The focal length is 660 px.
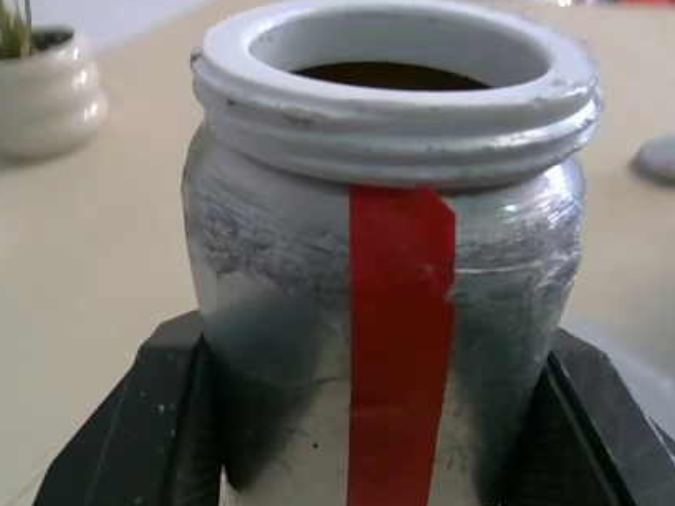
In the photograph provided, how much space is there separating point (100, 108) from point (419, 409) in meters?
0.52

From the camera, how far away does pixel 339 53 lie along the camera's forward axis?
0.08 m

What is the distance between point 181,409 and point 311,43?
0.04 meters

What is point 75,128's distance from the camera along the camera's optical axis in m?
0.51

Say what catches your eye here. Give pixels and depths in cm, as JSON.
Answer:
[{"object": "red strip", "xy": [389, 417], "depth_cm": 6.6}]

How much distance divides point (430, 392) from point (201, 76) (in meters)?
0.04

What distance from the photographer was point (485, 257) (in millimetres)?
61

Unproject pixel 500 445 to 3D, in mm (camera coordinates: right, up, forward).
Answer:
(19, -22, 74)

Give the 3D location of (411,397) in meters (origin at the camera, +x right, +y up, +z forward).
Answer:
(0.007, -0.015, 0.065)

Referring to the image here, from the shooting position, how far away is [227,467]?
8.3 cm

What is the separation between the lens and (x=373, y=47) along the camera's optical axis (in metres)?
0.08

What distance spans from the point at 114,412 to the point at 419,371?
0.03 meters

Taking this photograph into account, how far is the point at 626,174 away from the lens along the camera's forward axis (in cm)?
41.3

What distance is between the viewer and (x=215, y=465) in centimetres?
7.9

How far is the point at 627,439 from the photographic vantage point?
2.53 inches
